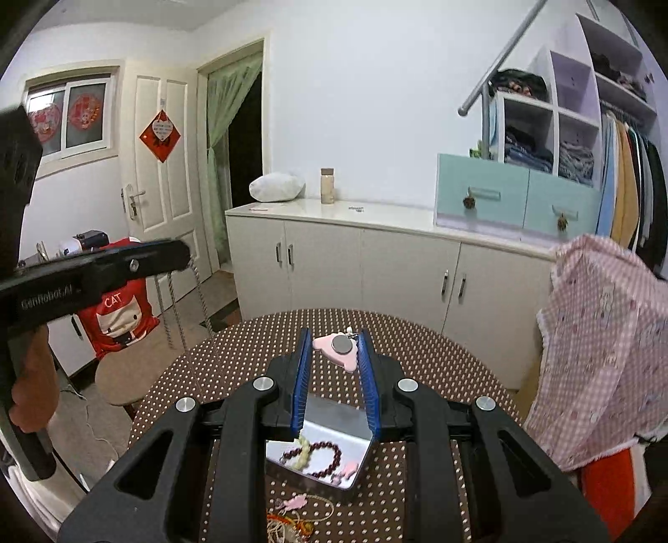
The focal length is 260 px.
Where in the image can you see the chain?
(200, 293)

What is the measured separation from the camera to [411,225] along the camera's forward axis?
37.68 inches

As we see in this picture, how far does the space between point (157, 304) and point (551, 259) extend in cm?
235.3

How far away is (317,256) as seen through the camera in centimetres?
112.5

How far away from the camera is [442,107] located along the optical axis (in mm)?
1026

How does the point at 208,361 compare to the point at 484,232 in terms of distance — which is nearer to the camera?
the point at 208,361

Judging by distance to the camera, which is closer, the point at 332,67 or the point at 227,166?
the point at 332,67

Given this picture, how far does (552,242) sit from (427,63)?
41.80 inches

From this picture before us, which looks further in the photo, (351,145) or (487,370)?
(351,145)

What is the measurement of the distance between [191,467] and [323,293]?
3.738 ft

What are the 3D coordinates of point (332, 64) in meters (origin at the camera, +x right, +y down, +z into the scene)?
(-0.004, -1.217, 1.149)

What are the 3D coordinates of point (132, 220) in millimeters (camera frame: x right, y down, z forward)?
(-1359, -353, 1332)

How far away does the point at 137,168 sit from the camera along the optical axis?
126.6 cm

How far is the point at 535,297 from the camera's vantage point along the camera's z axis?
2.515ft

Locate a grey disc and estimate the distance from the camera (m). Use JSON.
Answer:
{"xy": [340, 351], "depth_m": 0.120}

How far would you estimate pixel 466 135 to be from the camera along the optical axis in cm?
103.3

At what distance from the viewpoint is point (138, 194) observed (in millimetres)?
1315

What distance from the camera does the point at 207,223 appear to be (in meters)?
2.152

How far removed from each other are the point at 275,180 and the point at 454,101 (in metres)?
1.075
